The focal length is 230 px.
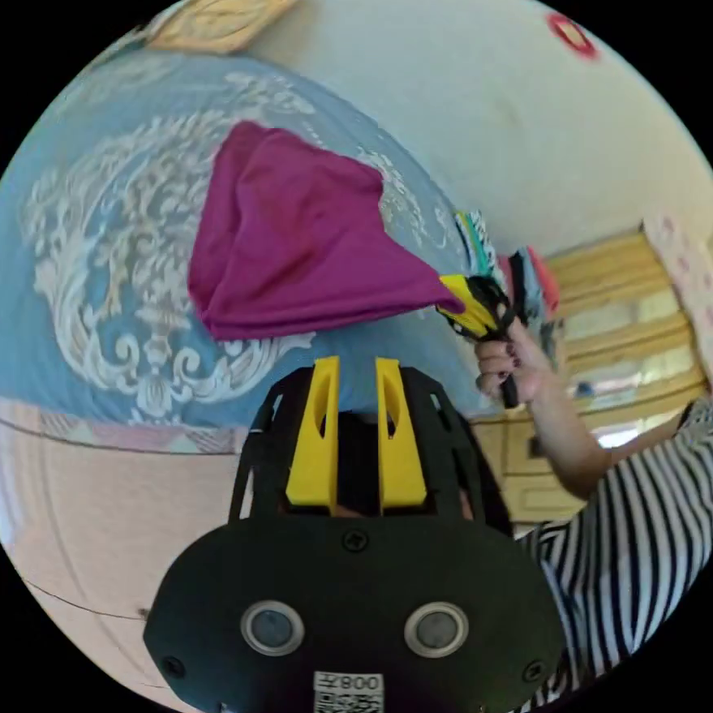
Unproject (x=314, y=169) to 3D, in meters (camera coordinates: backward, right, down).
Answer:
(-0.282, -0.065, -0.294)

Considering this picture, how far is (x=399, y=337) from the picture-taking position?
0.38 meters

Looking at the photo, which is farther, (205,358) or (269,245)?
(269,245)

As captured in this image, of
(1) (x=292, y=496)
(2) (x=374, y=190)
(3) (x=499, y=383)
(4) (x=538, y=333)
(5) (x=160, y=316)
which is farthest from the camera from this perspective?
(4) (x=538, y=333)

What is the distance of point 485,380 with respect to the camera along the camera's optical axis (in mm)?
264

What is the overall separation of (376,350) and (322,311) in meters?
0.14

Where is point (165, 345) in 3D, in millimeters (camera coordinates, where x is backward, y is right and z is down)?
(-148, -157, -11)

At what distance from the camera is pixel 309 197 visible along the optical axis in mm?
281

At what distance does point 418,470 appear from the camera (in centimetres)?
6.7

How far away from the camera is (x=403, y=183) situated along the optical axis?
0.63m

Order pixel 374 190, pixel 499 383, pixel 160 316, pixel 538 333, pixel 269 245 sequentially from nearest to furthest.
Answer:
pixel 160 316 → pixel 269 245 → pixel 499 383 → pixel 374 190 → pixel 538 333

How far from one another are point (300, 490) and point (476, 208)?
1585mm

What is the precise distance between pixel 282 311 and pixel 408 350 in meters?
0.25

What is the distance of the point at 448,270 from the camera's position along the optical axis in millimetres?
691

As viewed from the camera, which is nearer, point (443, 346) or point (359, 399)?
point (359, 399)

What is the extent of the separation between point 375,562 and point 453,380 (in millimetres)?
532

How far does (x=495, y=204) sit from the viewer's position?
1040mm

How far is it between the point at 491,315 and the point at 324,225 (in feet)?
0.84

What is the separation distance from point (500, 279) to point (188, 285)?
1.16m

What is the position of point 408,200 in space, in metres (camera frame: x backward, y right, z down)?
(-0.610, 0.163, -0.491)

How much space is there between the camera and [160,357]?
0.14 metres

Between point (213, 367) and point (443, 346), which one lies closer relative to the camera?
point (213, 367)

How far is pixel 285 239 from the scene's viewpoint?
0.753ft
